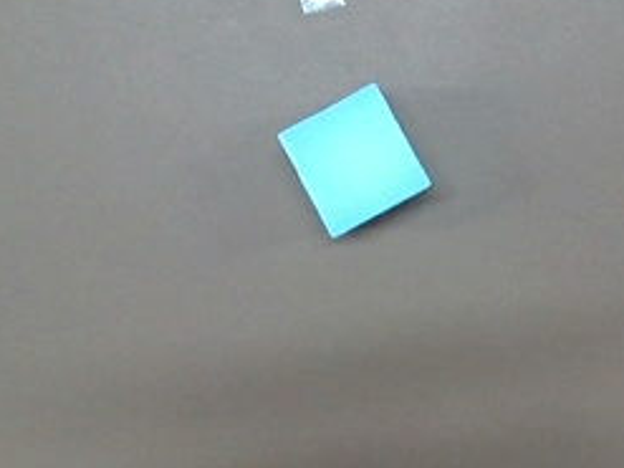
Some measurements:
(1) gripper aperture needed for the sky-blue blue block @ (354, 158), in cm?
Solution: I'd put it at 5.9 centimetres.
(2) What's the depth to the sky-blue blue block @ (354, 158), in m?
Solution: Depth: 0.531 metres.
